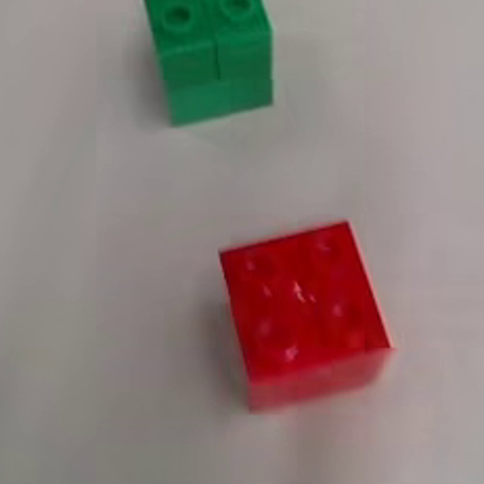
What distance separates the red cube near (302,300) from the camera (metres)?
Around 0.178m.
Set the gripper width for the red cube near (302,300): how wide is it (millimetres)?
About 30mm across.
